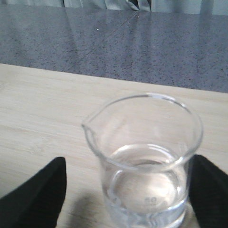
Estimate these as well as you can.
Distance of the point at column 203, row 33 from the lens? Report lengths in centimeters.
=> That's 39.0 cm.
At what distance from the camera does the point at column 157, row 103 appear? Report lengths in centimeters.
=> 21.3 cm from the camera.
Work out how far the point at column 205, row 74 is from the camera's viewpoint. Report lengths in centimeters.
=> Roughly 28.1 cm.
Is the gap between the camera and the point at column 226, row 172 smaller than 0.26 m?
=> Yes
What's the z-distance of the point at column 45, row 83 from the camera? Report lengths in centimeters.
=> 25.9 cm.
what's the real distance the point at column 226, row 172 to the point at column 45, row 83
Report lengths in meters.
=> Roughly 0.198 m.
